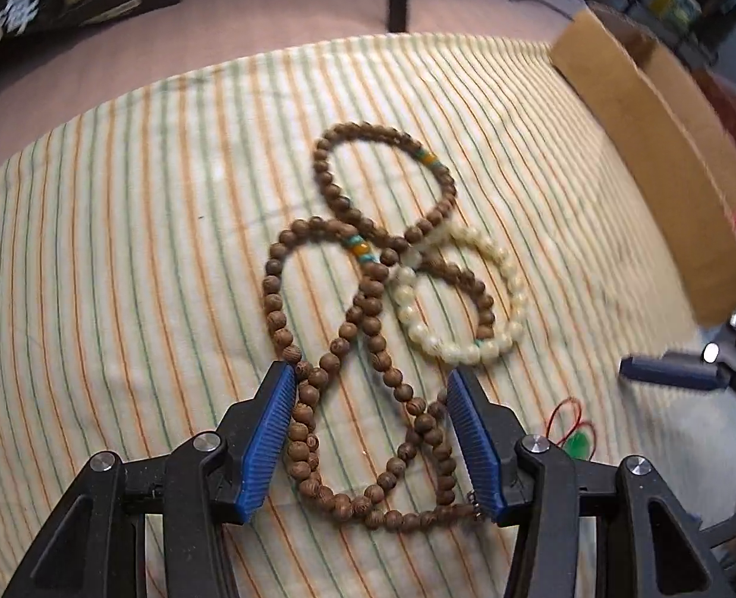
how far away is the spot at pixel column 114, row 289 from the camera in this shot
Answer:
11.5 centimeters
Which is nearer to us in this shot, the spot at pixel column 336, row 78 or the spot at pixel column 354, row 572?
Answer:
The spot at pixel column 354, row 572
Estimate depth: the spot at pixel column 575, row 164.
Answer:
19.0 centimeters
